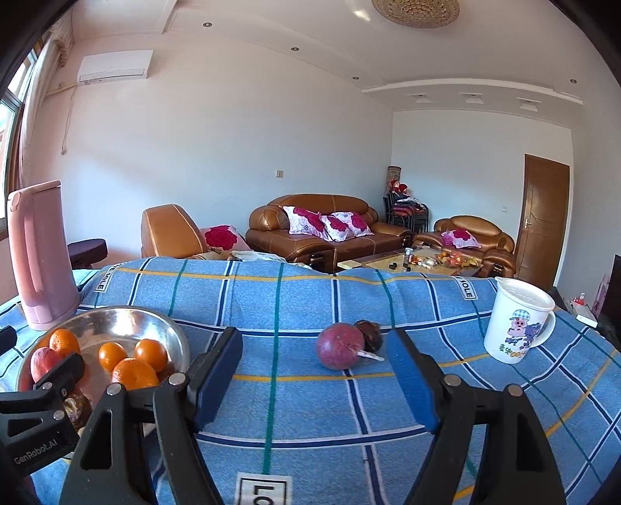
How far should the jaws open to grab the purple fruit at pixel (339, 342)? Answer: 4.4 centimetres
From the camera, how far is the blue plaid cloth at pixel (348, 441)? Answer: 15.5 centimetres
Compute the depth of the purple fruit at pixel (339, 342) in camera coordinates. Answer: 22.9 centimetres
